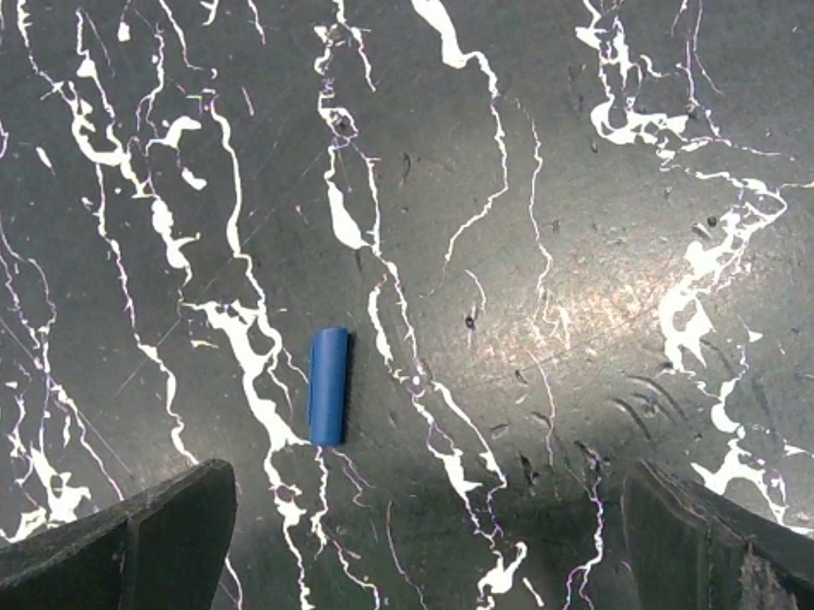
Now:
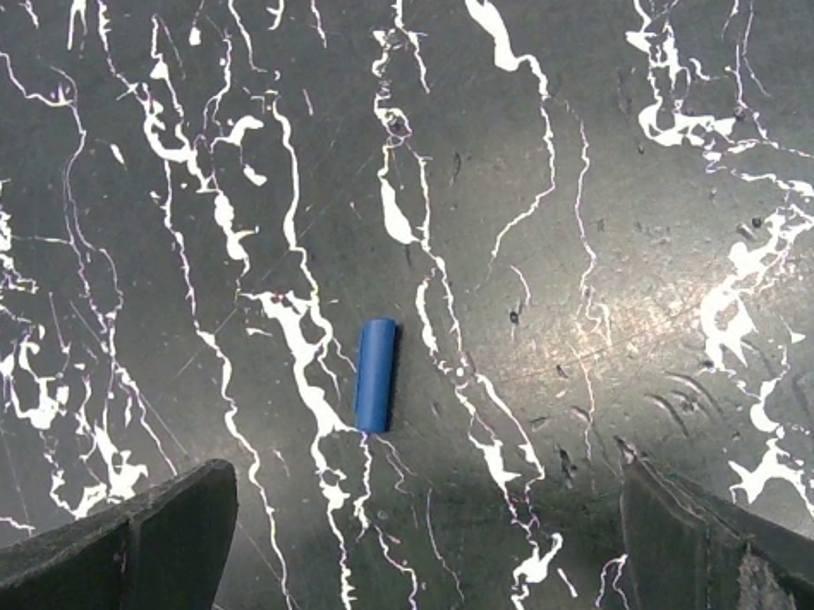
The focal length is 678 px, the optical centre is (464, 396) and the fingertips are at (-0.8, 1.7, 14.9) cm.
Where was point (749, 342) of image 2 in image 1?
[708, 342]
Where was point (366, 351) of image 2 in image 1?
[318, 361]
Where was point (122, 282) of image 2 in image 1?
[55, 294]
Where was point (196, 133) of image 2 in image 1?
[129, 134]
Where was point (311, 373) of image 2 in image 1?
[261, 386]
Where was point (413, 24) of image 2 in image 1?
[355, 20]
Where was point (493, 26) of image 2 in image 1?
[439, 22]
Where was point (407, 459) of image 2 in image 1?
[365, 472]
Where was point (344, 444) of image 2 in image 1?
[298, 458]
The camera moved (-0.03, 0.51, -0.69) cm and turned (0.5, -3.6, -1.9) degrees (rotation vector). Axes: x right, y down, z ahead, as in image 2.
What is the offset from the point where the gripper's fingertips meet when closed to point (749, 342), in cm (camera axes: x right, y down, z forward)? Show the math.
Match in image 1: (708, 342)
Lens distortion: small
Without the rotation = (708, 342) rotated by (-0.5, 3.6, 1.9) degrees = (759, 356)
Parallax in y = 356 - 342 = 14 px
Pixels from centre = 356 - 396 = -40 px
Depth = (focal length × move down - pixels from centre × move ahead) / parallax = (678 × 0.51 - (-40) × (-0.69)) / 14 = (345.78 - 27.6) / 14 = 318.18 / 14 = 22.7 cm
Right of the camera = (x - centre x) × depth / focal length = (749 - 464) × 22.7 / 678 = 9.5 cm
Down from the camera = (y - centre y) × depth / focal length = (342 - 396) × 22.7 / 678 = -1.8 cm
From the fingertips = (right, down, depth) - fingertips = (9.5, -1.8, 22.7) - (-0.8, 1.7, 14.9) = (10.3, -3.5, 7.8) cm
If I closed now, would that point be between the fingertips? no
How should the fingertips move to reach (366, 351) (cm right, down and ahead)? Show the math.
Match in image 1: (318, 361)
Lens distortion: small, but the shift is too small to rely on once the turn is undone
Estimated depth ≈ 24.7 cm
Right of the camera = (x - centre x) × depth / focal length = (366 - 464) × 24.7 / 678 = -3.6 cm
Down from the camera = (y - centre y) × depth / focal length = (351 - 396) × 24.7 / 678 = -1.6 cm
From the fingertips = (right, down, depth) - fingertips = (-3.6, -1.6, 24.7) - (-0.8, 1.7, 14.9) = (-2.8, -3.3, 9.8) cm
If I closed now, would that point be between the fingertips? no
